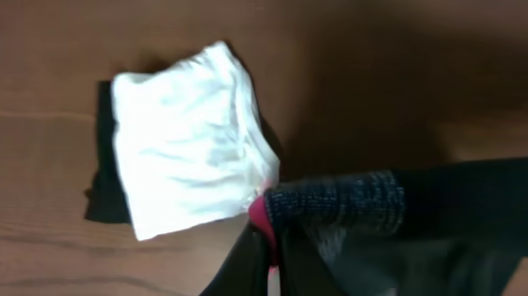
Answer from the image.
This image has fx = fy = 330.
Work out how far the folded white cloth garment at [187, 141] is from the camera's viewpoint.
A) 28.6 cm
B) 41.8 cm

B

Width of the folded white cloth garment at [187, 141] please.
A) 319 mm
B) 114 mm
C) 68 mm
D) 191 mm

D

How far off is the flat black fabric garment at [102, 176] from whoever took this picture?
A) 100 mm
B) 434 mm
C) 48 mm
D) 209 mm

B

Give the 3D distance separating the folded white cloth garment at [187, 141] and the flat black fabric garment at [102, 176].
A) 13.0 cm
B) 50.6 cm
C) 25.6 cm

A

